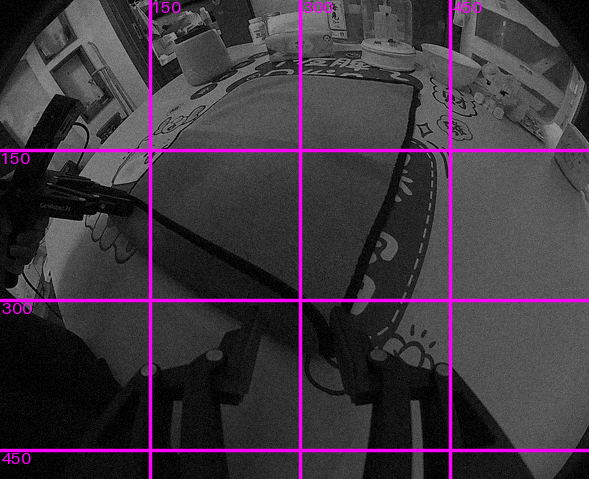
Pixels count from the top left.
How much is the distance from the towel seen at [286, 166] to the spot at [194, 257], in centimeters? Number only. 11.2
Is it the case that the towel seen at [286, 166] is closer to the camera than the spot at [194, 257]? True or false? False
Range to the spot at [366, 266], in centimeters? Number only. 14.6
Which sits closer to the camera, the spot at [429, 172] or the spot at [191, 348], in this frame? spot at [191, 348]
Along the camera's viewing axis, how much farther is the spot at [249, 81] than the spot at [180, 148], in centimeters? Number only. 5.9
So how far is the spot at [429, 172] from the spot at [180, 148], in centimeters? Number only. 28.9
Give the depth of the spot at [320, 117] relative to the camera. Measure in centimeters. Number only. 21.7
